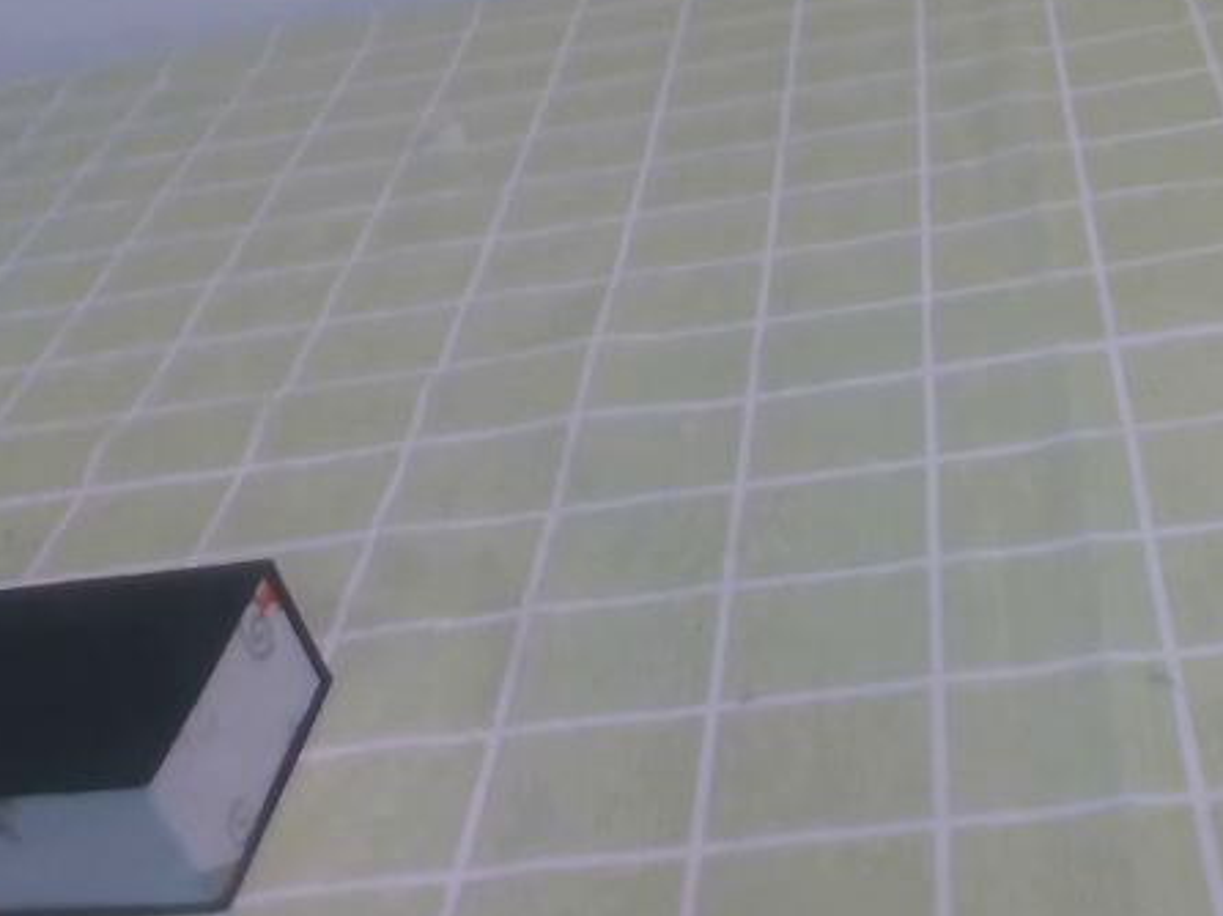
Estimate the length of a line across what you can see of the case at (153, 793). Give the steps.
Actual size ≈ 7.4 cm
Edge pixels: (139, 573), (162, 915)
Size in the image = √((162 − 139)² + (915 − 573)²) = 343 px
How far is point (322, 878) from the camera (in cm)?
33.6
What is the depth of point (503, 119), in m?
0.62
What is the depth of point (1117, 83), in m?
0.54
